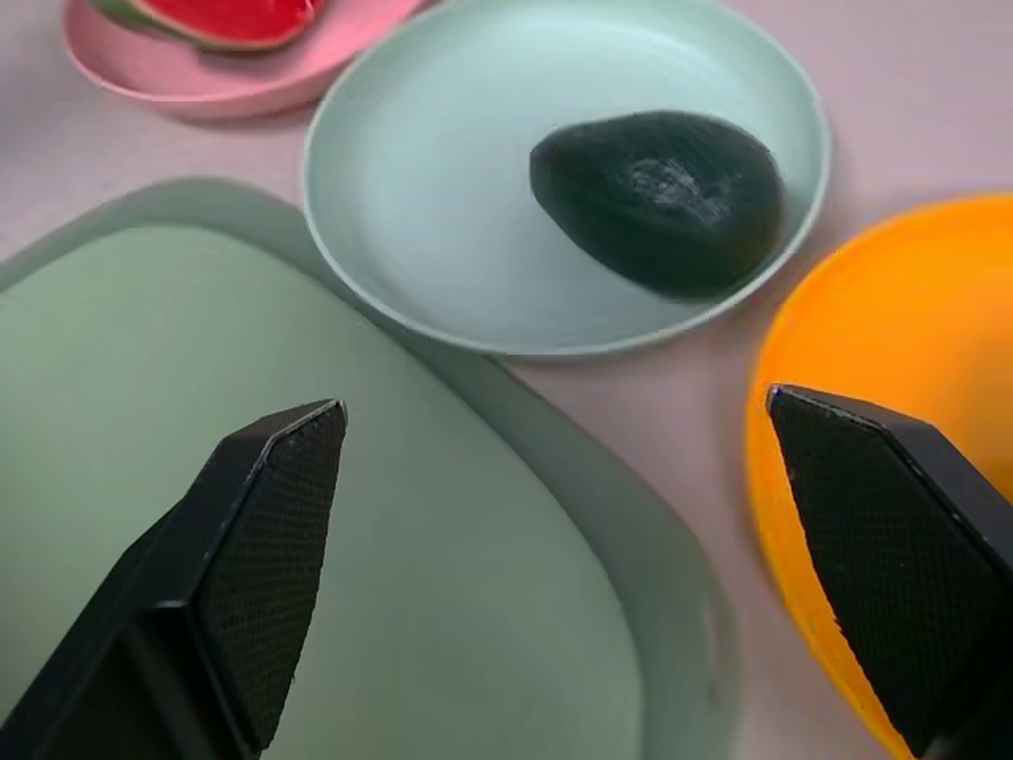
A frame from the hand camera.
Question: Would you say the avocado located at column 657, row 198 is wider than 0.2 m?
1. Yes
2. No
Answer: 2. No

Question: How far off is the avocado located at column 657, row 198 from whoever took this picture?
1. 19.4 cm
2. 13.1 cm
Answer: 1. 19.4 cm

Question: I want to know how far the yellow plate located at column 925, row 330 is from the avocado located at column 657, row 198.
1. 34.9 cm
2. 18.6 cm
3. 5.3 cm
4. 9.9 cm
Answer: 4. 9.9 cm

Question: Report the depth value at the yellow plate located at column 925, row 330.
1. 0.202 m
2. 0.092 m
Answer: 1. 0.202 m

